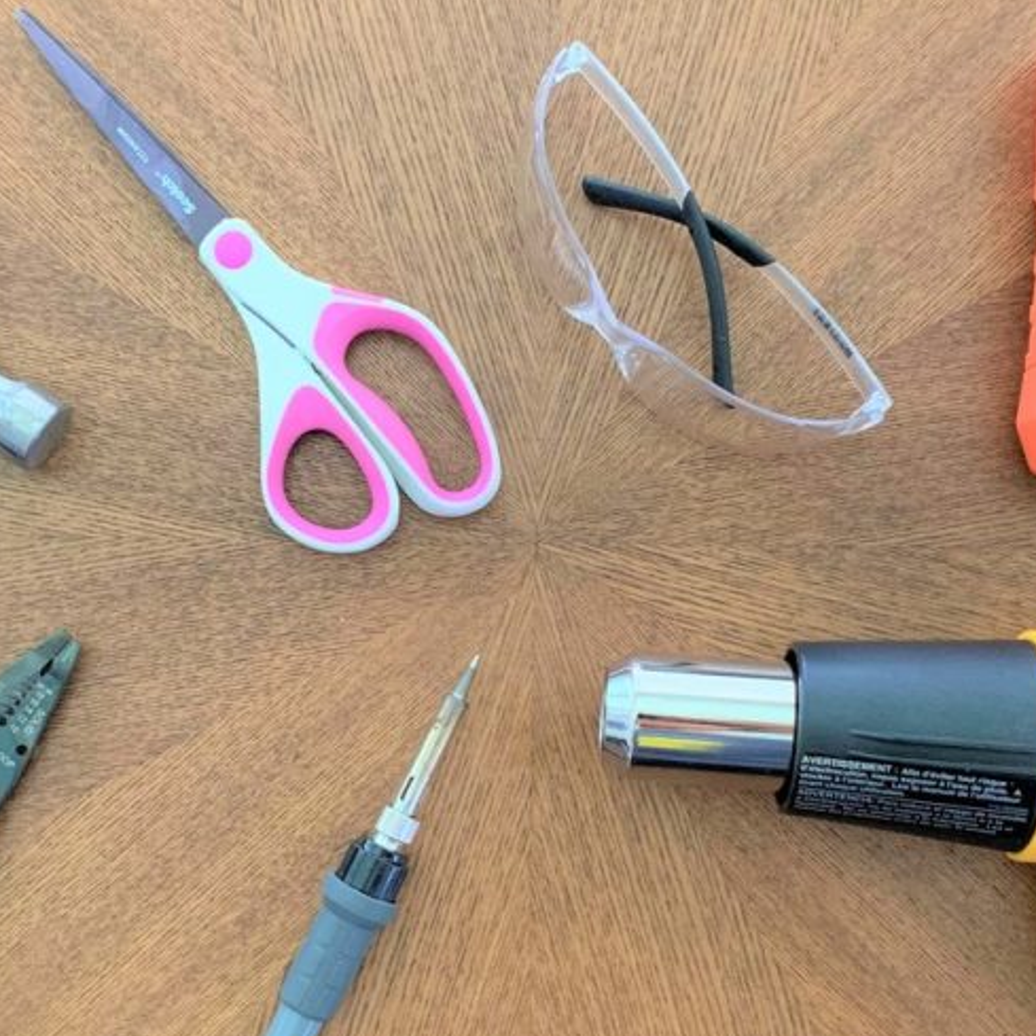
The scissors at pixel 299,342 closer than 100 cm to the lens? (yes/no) yes
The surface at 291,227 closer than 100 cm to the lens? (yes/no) yes
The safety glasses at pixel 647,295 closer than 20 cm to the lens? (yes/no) no
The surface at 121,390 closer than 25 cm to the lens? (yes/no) no
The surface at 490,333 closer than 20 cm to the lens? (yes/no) no
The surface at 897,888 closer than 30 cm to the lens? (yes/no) no
